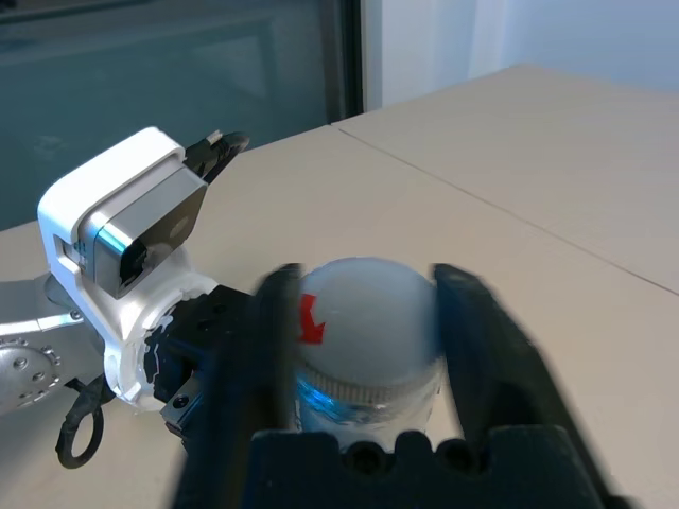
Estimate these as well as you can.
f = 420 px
What's the camera's distance to pixel (225, 376)? Answer: 83 millimeters
How far off is pixel (571, 274) from whoever took this picture? Answer: 437 millimeters
How much distance separates the camera from pixel (50, 426)? Answer: 345 millimeters
Find the distance between pixel (124, 380) and the camera. Answer: 186 millimeters
Give the depth of pixel (519, 365) relative to the camera. Answer: 85 millimeters
Tell me the distance from the viewpoint to pixel (667, 381). Answer: 334 millimeters
Looking at this photo, what's the depth of pixel (157, 437)? Answer: 331 millimeters
